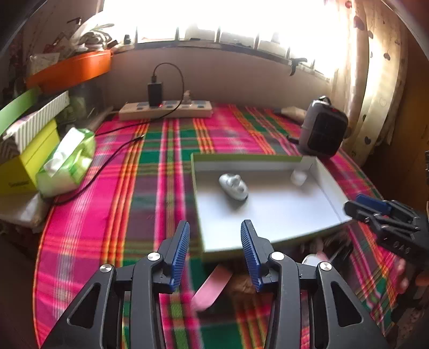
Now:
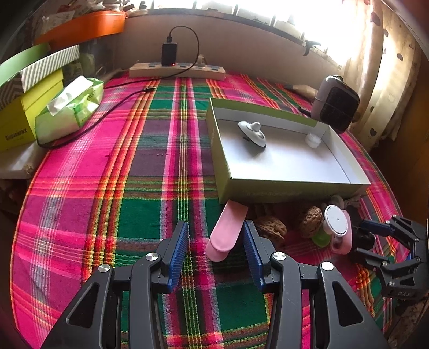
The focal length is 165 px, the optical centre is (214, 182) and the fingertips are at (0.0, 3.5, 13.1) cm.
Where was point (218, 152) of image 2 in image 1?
[198, 216]
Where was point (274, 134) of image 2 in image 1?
[258, 179]
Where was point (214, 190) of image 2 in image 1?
[198, 249]
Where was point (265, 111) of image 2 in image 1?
[248, 158]
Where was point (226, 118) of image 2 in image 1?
[210, 169]
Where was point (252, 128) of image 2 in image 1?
[232, 183]
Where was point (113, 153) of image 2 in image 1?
[110, 216]
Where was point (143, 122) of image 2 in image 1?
[134, 179]
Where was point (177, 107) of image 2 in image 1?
[164, 160]
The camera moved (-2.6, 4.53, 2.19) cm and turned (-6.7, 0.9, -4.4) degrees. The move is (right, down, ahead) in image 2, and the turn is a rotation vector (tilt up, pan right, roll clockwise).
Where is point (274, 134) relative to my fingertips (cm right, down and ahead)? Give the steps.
Same point in image 1: (258, 179)
Lens distortion: too large to triangulate
Depth by eye ≈ 24.1 cm
Right of the camera ≈ 9.4 cm
Down from the camera ≈ -7.5 cm
Offset = (right, down, depth) - fingertips = (9.4, -7.5, 24.1) - (0.0, 3.5, 13.1) = (9.4, -11.0, 11.0) cm
If I closed now, would that point be between the fingertips? no
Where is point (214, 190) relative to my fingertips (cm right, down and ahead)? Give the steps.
Same point in image 1: (198, 249)
Lens distortion: too large to triangulate
Depth by eye ≈ 15.8 cm
Right of the camera = (x - centre x) * depth / focal length = (214 - 214) * 15.8 / 165 = 0.0 cm
Down from the camera = (y - centre y) * depth / focal length = (190 - 182) * 15.8 / 165 = 0.8 cm
Offset = (right, down, depth) - fingertips = (0.0, 0.8, 15.8) - (0.0, 3.5, 13.1) = (0.0, -2.7, 2.7) cm
If I closed now, would that point be between the fingertips? no
